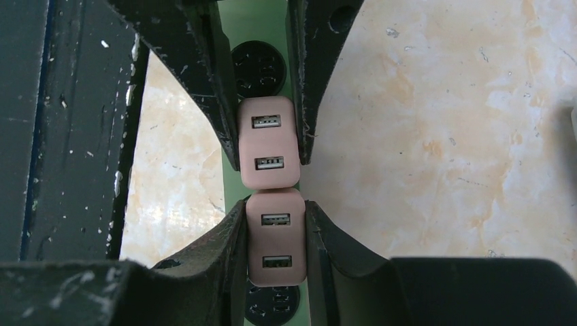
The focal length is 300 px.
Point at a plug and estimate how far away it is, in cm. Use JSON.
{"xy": [275, 206], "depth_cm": 12.6}
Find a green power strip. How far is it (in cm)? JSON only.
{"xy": [259, 15], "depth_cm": 16.2}
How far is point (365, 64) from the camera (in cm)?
20.2
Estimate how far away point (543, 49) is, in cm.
19.7
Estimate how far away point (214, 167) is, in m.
0.209
